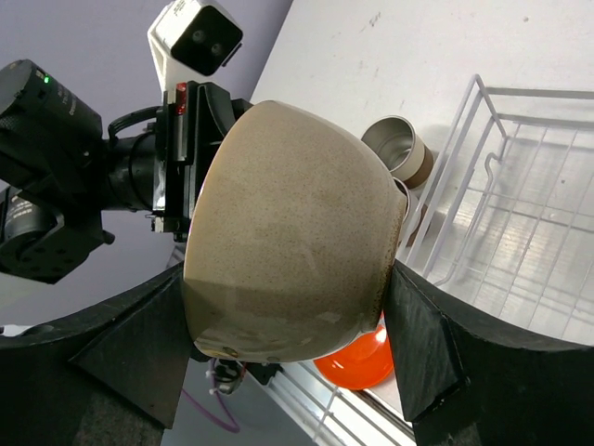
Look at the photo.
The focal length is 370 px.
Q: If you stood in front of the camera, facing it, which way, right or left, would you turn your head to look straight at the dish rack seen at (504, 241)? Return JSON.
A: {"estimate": "left"}
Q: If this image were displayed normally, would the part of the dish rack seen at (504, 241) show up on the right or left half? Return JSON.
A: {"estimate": "right"}
